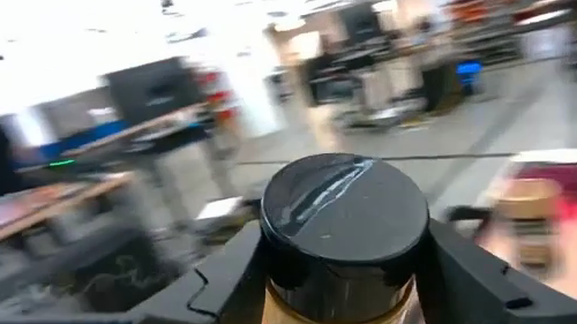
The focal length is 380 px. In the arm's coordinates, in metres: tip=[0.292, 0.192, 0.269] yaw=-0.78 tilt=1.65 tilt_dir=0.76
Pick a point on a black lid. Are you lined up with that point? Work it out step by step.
Black lid: pixel (332, 304)
Going straight down, the gripper lands at: (336, 235)
Gap right in the image: about -0.005 m
Gap up in the image: about -0.023 m
Image right, in the arm's axes = (cos(yaw), sin(yaw)) = (cos(-0.78), sin(-0.78)) = (0.711, -0.703)
Image up, in the arm's axes = (-sin(yaw), cos(yaw)) = (0.703, 0.711)
Move = gap right * image right + gap up * image up = -0.005 * (0.711, -0.703) + (-0.023) * (0.703, 0.711) = (-0.020, -0.013) m
Target = tip + move = (0.292, 0.192) + (-0.020, -0.013) = (0.272, 0.179) m
Length of the move = sqrt((-0.020)^2 + (-0.013)^2) = 0.024 m
Lined up (within 0.02 m)? 0.024 >= 0.02, so no
